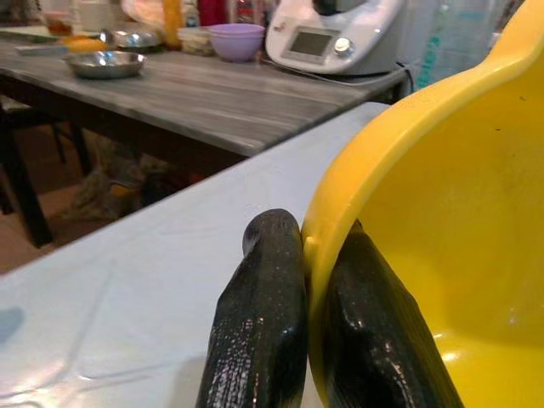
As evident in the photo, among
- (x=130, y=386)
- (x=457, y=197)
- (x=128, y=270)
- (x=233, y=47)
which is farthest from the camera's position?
(x=233, y=47)

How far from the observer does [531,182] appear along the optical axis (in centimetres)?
12.4

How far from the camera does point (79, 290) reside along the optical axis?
20.0cm

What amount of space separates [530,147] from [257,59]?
0.89m

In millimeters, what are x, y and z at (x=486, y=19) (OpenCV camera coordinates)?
(225, -190, 364)

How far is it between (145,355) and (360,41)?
28.17 inches

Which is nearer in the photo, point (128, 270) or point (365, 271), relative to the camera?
point (365, 271)

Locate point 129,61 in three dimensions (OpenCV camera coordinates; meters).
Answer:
(-0.314, -0.300, 0.750)

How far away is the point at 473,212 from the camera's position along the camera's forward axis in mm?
130

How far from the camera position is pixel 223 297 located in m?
0.06

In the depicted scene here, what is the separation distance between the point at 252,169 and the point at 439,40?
10.15 inches

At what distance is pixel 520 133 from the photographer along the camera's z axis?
0.12m

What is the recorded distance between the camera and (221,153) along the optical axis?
0.46m

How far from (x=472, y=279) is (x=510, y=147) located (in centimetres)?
5.4

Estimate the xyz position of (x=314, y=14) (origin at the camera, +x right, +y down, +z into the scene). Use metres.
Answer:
(0.093, -0.426, 0.791)

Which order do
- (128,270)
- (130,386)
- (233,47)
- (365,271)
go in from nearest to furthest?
(365,271), (130,386), (128,270), (233,47)

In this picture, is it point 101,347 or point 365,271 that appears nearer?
point 365,271

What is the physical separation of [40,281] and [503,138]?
9.55 inches

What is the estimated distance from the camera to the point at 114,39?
0.90 meters

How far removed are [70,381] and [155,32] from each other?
0.99 meters

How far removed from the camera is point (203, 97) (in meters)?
0.59

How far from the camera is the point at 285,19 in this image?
828 mm

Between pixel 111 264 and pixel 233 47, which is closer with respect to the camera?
pixel 111 264
